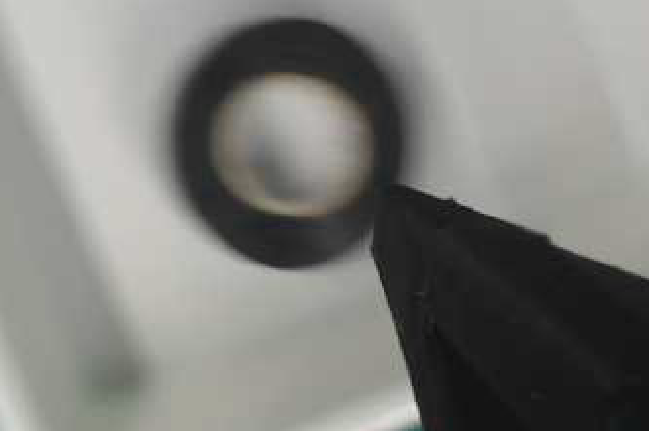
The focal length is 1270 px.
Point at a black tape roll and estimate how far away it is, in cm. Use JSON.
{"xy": [312, 49], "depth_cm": 32.4}
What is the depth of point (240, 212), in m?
0.324
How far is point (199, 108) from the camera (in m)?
0.323
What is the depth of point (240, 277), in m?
0.347
